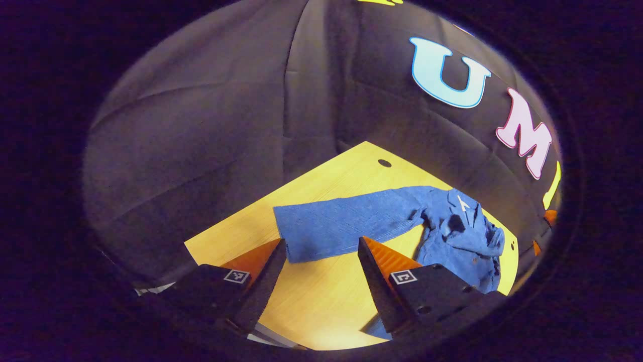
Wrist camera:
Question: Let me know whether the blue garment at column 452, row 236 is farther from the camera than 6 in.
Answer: Yes.

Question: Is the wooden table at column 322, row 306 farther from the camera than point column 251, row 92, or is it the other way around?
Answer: When the wooden table at column 322, row 306 and point column 251, row 92 are compared by camera distance, the farther is point column 251, row 92.

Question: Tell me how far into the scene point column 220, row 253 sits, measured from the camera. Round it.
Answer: The distance between the lens and point column 220, row 253 is 9 in.

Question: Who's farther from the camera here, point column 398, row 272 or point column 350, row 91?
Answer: Between point column 398, row 272 and point column 350, row 91, the more distant from the lens is point column 350, row 91.

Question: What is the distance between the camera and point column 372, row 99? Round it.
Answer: Point column 372, row 99 lies at roughly 20 in from the camera.

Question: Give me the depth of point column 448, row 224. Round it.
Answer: Along the camera's viewing axis, point column 448, row 224 is 12 in out.

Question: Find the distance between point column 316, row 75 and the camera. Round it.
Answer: The distance between the lens and point column 316, row 75 is 19 in.

